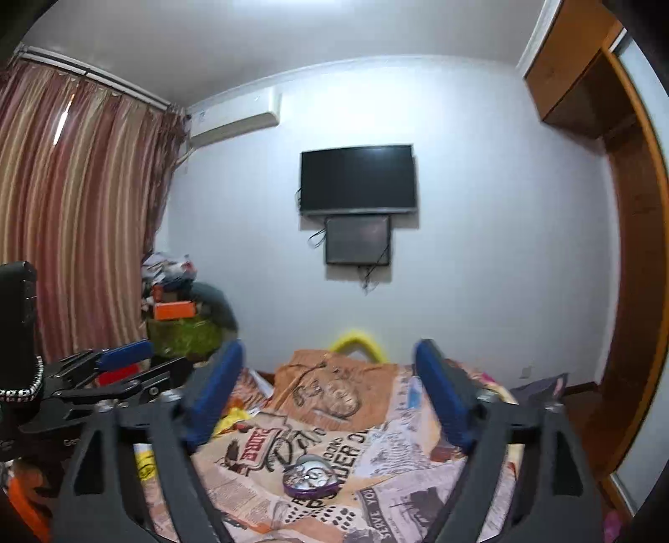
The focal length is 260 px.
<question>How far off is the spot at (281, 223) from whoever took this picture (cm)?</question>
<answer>about 171.3 cm</answer>
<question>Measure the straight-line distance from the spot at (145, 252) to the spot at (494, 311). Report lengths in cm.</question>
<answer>about 264.3 cm</answer>
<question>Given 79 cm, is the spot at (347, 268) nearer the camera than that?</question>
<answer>no</answer>
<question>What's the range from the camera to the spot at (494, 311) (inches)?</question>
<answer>about 53.3 in</answer>
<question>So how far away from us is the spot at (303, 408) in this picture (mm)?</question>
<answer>about 697 mm</answer>
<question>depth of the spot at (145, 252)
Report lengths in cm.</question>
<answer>about 179.0 cm</answer>
